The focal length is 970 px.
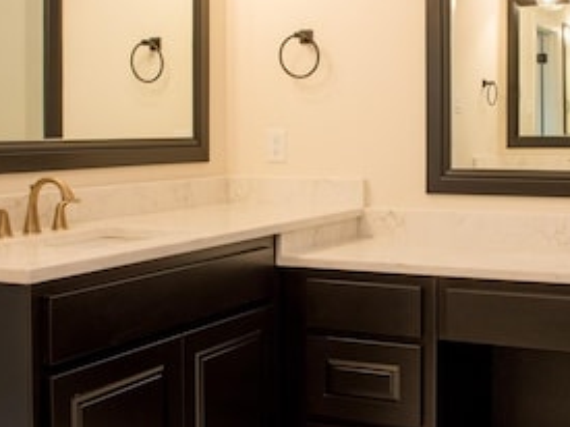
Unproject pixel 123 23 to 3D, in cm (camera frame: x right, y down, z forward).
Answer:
(-50, -59, 304)

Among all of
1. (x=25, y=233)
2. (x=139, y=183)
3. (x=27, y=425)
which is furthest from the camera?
(x=139, y=183)

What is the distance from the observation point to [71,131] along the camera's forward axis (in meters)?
2.82

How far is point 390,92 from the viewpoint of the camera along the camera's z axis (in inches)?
129

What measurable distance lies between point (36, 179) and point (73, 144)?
0.18 meters

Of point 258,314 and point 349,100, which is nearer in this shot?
point 258,314

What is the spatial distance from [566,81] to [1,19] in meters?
1.67

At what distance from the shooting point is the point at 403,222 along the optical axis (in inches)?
128

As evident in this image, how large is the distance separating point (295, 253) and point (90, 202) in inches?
24.0

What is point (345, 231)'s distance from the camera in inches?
127

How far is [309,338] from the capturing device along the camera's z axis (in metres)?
2.85

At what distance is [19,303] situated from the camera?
193 cm

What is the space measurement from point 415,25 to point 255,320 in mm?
1169

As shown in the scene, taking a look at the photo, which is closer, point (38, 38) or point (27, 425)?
point (27, 425)

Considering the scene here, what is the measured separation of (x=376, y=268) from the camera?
2730 mm

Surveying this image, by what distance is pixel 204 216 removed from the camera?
301 cm

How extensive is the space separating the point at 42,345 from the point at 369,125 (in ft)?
5.42

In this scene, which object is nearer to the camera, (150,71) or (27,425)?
(27,425)

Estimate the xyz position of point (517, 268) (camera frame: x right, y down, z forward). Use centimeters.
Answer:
(62, 15, 257)

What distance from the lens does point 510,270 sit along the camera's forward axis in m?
2.55

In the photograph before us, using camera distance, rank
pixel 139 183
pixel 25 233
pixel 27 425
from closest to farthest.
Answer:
1. pixel 27 425
2. pixel 25 233
3. pixel 139 183

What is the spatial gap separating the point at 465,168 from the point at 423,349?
738 millimetres

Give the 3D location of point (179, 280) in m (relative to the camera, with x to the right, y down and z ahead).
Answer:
(-0.25, 0.16, 2.36)
